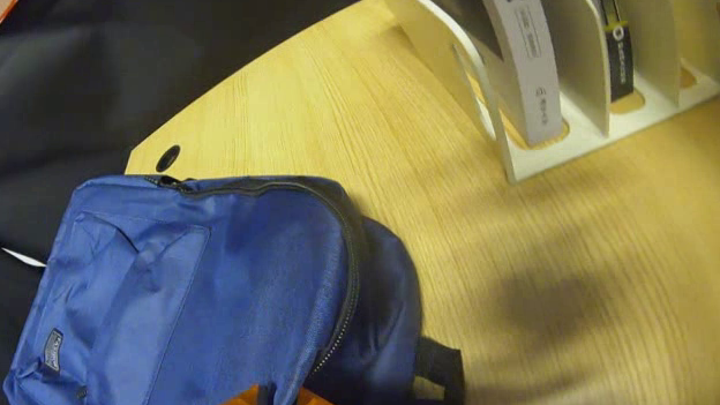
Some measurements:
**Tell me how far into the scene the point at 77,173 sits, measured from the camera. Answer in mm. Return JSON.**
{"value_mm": 601}

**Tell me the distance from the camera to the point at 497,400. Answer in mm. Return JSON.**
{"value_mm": 184}

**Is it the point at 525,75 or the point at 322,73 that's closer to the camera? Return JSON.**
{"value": "point at 525,75"}

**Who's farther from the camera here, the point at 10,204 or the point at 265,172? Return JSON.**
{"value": "point at 10,204"}

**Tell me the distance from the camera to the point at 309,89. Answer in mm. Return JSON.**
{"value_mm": 463}

